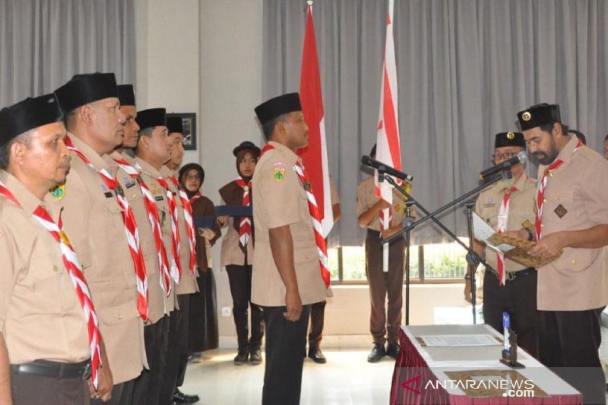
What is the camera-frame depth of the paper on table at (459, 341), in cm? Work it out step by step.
Edge pixels: (418, 341), (499, 339)
Actual size across the view ≈ 30.5 cm
Apparent size = √((499 − 418)² + (341 − 339)²) = 81 px
Focal length ≈ 670 px
Depth = focal length × actual size ÷ apparent size = 670 × 30.5 ÷ 81 = 252.3 cm
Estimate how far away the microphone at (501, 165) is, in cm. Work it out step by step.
Edge pixels: (480, 179), (526, 155)
Actual size across the view ≈ 22.5 cm
Apparent size = √((526 − 480)² + (179 − 155)²) = 52 px
Depth = focal length × actual size ÷ apparent size = 670 × 22.5 ÷ 52 = 289.9 cm
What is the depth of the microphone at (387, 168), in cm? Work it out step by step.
Edge pixels: (361, 157), (412, 181)
Actual size across the view ≈ 25.7 cm
Apparent size = √((412 − 361)² + (181 − 157)²) = 56 px
Depth = focal length × actual size ÷ apparent size = 670 × 25.7 ÷ 56 = 307.5 cm
